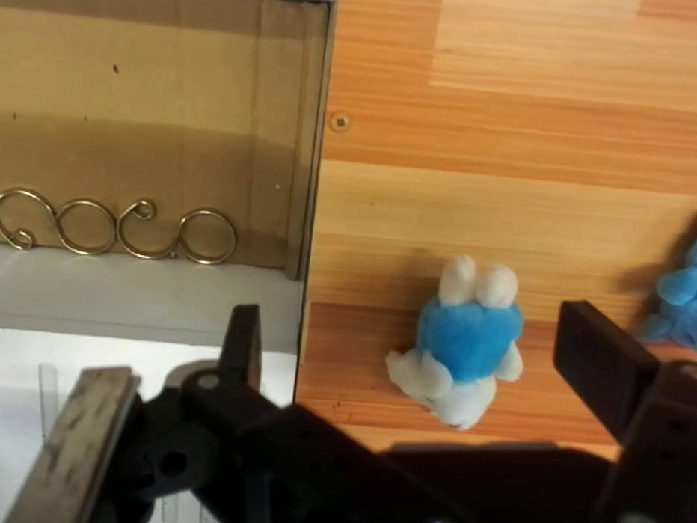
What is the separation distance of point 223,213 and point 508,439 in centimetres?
19.2

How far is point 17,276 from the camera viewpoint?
27.6cm

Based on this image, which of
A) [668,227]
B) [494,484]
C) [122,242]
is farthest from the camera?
[122,242]

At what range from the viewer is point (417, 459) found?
90 mm

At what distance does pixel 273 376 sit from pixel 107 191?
0.151 meters

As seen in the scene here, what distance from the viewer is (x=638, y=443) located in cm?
8.6

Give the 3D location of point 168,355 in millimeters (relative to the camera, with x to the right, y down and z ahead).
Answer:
(-77, 40, 232)

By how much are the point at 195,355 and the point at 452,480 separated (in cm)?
16.7

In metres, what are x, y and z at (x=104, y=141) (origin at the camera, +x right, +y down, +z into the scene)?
(-0.132, -0.065, 0.291)

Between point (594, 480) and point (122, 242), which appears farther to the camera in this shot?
point (122, 242)

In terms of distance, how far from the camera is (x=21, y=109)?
11.06 inches

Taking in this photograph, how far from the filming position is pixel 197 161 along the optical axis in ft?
0.983

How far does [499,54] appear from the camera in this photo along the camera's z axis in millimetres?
201

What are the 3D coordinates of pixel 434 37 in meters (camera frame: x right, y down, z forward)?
(0.031, -0.080, 0.198)

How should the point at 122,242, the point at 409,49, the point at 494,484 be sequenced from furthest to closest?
the point at 122,242 → the point at 409,49 → the point at 494,484

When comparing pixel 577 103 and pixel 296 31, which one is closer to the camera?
pixel 577 103

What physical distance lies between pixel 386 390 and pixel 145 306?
4.78 inches

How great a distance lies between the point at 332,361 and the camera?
0.240 metres

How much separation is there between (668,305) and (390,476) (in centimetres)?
19.1

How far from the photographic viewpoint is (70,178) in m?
0.299

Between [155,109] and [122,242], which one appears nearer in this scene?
[155,109]

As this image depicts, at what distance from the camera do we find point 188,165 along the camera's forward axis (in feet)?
0.985

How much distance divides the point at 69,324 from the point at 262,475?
18.1 centimetres
